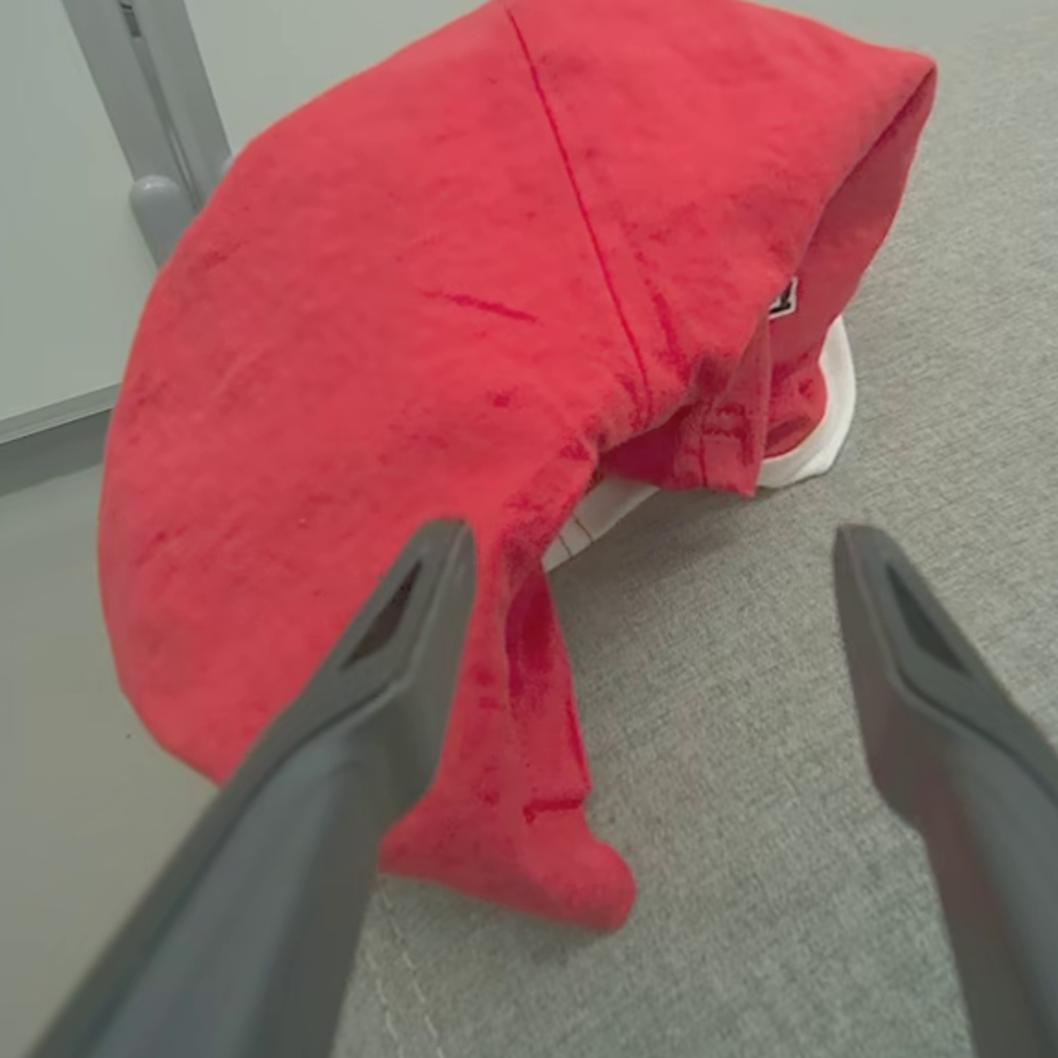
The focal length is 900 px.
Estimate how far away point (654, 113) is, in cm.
16.1
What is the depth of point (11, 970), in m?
0.485
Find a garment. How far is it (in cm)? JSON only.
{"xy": [459, 332], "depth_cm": 14.5}
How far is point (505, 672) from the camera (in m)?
0.133
